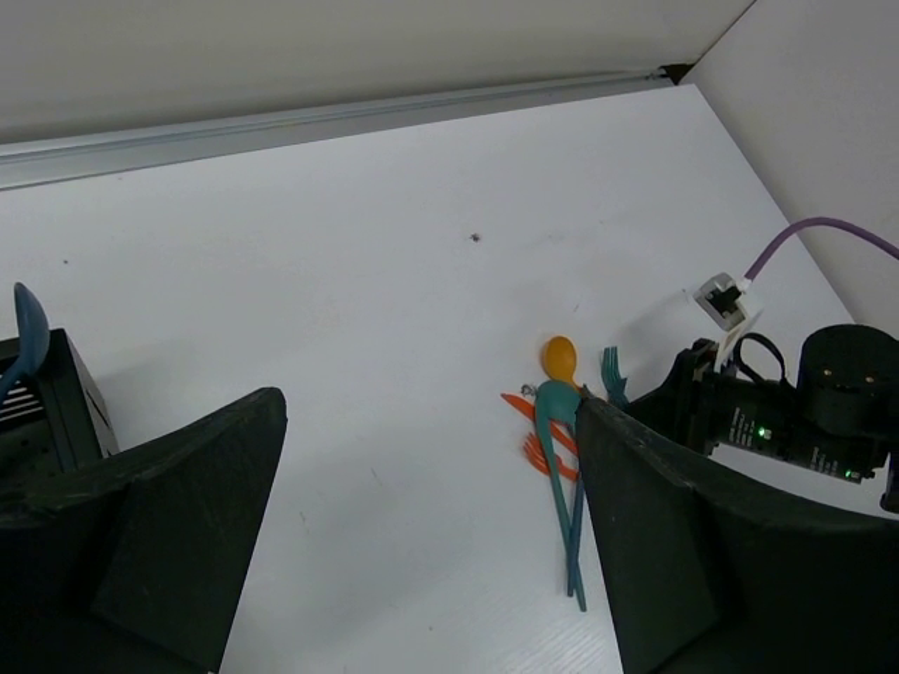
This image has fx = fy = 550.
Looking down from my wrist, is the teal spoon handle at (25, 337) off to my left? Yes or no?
Yes.
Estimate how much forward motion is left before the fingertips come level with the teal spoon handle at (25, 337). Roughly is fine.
0.08 m.
